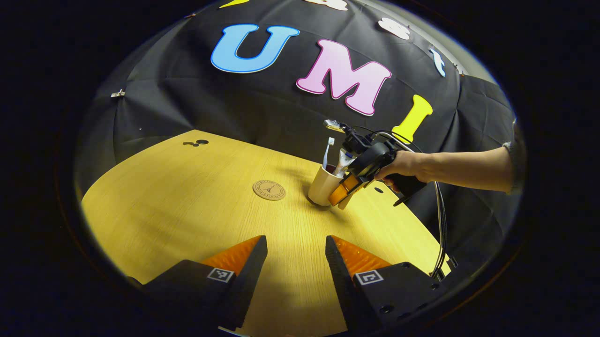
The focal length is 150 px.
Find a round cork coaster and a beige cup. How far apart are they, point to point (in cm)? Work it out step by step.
Round cork coaster: at (269, 190), depth ≈ 38.6 cm
Beige cup: at (322, 187), depth ≈ 36.8 cm
Difference across the image ≈ 13.8 cm
Depth difference = 38.6 − 36.8 = 1.8 cm
Straight-line distance = √(difference across the image² + depth difference²) = √(13.8² + 1.8²) = 13.9 cm
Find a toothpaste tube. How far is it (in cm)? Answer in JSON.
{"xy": [343, 162], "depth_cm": 34.7}
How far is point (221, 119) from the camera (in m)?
0.55
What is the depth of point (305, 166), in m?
0.62
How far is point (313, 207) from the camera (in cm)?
38.1
